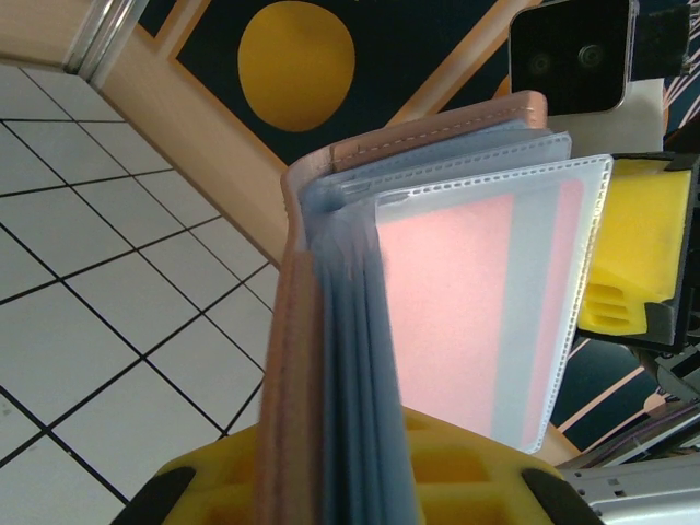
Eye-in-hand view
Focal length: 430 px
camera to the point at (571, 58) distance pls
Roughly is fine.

7 inches

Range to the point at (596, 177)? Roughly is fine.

4 inches

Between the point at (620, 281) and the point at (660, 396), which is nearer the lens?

The point at (620, 281)

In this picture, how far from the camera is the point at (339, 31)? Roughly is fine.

24 inches

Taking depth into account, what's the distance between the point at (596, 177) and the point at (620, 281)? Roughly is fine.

1 inch

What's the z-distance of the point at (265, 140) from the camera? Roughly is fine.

26 inches

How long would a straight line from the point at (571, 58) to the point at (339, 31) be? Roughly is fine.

20 inches

